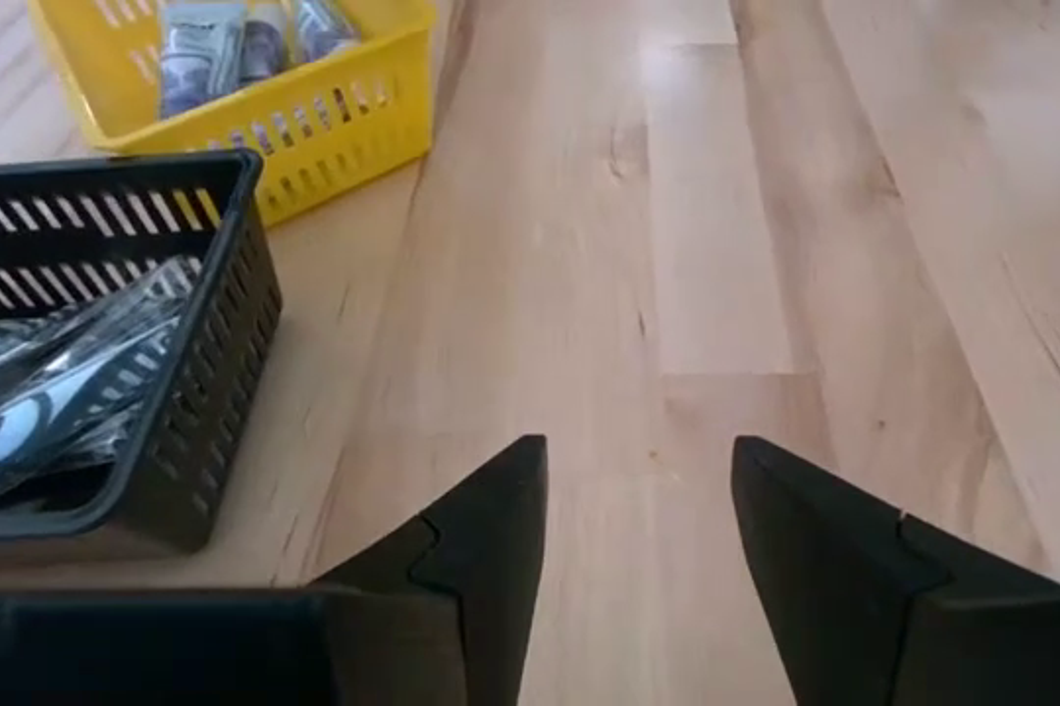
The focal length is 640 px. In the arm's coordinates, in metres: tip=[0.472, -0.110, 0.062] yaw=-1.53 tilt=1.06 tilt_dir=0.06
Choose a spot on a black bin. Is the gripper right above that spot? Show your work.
Black bin: pixel (67, 226)
Spot straight below the gripper: (636, 593)
Offset right in the picture ≈ -0.166 m
Offset up in the picture ≈ 0.096 m
Picture right, in the arm's axes = (cos(yaw), sin(yaw)) = (cos(-1.53), sin(-1.53)) = (0.041, -0.999)
Picture up, in the arm's axes = (-sin(yaw), cos(yaw)) = (0.999, 0.041)
Move = offset right × picture right + offset up × picture up = -0.166 × (0.041, -0.999) + 0.096 × (0.999, 0.041) = (0.089, 0.170) m
Goal = tip + move = (0.472, -0.110) + (0.089, 0.170) = (0.561, 0.060) m
Distance to move = √(0.089² + 0.170²) = 0.192 m
Lined up (within 0.02 m)? 0.192 ≥ 0.02, so no
